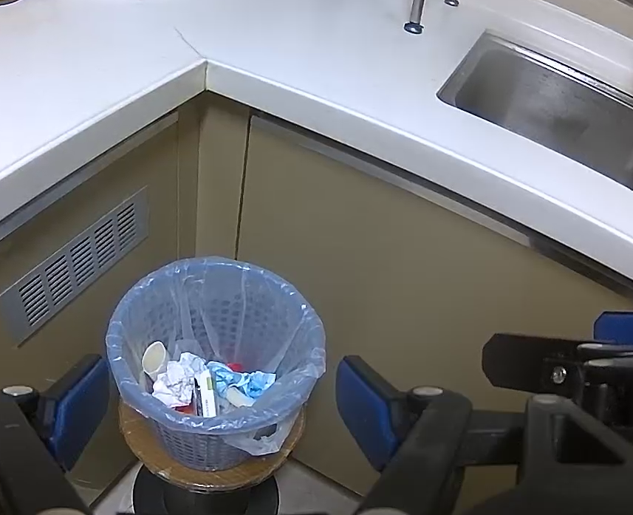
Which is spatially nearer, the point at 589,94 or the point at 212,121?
the point at 212,121

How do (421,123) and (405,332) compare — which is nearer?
(421,123)

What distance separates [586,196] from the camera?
1.647 ft

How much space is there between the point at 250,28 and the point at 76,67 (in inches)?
9.38

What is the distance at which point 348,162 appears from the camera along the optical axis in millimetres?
588

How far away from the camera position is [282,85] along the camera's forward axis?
0.554m

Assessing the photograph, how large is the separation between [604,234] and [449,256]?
0.586ft

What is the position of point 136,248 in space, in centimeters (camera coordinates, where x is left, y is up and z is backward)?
(22.3, 1.0, -65.6)

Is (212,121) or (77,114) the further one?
(212,121)

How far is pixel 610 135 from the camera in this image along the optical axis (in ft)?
2.683

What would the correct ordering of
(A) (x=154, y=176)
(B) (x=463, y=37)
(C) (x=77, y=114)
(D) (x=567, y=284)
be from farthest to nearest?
1. (B) (x=463, y=37)
2. (A) (x=154, y=176)
3. (D) (x=567, y=284)
4. (C) (x=77, y=114)

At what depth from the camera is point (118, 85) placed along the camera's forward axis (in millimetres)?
511

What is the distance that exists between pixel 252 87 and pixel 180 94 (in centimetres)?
7.9

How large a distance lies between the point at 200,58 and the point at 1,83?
0.225 m

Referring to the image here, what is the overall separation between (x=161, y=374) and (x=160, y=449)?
12.1cm

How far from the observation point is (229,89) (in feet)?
1.906

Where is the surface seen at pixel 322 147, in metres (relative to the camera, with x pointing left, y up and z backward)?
(-0.008, 0.120, -0.596)

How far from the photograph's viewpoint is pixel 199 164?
70.6 centimetres

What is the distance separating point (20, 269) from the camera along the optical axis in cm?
47.4

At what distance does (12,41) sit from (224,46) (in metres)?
0.269

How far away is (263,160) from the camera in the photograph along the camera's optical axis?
2.135 feet

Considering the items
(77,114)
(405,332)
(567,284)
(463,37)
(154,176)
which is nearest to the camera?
(77,114)

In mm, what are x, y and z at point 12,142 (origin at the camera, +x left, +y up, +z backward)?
(260, 100, -416)
